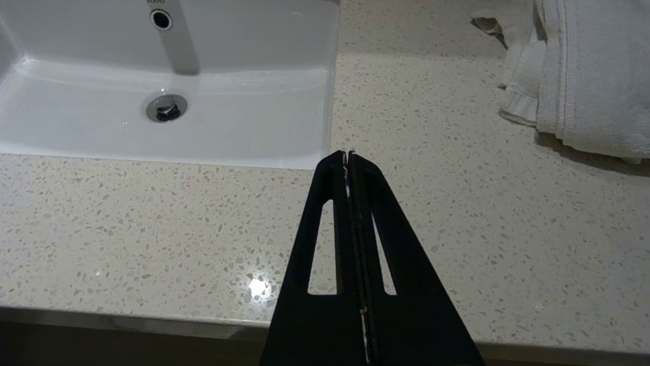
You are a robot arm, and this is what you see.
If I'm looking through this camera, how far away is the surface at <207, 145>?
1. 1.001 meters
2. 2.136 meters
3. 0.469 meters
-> 3.
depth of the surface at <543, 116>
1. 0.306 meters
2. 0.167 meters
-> 1.
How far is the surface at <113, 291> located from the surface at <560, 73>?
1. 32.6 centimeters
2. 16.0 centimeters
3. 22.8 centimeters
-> 1.
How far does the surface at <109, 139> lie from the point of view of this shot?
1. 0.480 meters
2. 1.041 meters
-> 1.
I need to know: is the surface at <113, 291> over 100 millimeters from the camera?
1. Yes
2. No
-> 1.
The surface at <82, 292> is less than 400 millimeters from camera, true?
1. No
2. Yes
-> 2.
